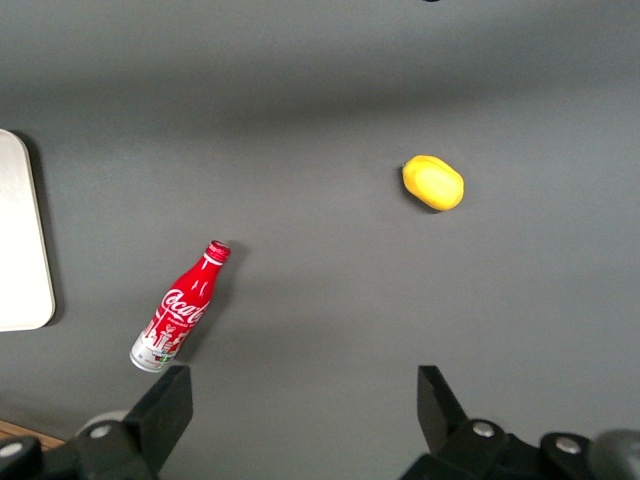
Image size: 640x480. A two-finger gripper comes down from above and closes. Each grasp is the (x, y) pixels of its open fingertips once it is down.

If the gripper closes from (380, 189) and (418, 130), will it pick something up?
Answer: No

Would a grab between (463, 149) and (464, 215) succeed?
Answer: No

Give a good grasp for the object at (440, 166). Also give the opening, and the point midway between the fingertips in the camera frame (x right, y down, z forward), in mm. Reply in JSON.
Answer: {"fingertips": [[413, 205], [447, 159]], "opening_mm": 74, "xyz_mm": [138, -76, 504]}

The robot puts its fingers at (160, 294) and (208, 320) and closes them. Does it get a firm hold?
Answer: Yes

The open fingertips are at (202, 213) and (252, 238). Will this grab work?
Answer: No

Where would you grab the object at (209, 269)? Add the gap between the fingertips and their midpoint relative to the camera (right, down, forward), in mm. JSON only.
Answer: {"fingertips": [[163, 289], [209, 319]], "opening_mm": 73, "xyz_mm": [-186, 86, 517]}

